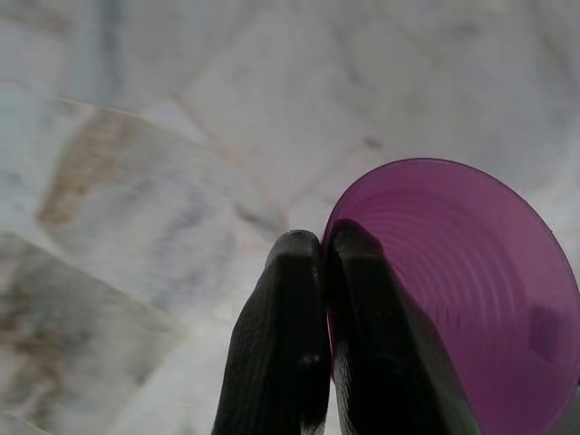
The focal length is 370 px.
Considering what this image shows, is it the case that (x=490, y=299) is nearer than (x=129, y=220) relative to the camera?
Yes

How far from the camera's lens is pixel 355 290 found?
6.6cm

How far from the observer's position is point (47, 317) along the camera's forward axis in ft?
2.723

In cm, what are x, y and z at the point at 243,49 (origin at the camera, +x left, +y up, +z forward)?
(11.0, 35.6, 78.6)

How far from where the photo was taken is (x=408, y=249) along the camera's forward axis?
0.444ft

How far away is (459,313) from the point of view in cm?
12.9

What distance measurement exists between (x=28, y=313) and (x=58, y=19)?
677 mm

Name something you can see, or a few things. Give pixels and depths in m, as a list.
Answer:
- cup (462, 300): 0.130 m

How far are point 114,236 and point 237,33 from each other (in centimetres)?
51.5

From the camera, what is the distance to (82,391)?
81.8 centimetres

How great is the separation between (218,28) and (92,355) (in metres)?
0.777

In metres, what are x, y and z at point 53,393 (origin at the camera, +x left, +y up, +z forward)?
(0.548, -0.406, 0.826)

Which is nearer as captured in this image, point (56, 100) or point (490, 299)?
point (490, 299)

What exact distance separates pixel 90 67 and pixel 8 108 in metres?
0.216

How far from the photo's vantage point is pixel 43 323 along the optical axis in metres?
0.831

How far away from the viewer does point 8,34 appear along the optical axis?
2.775 feet

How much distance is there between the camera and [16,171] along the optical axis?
83.4 centimetres

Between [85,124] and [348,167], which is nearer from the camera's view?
[348,167]
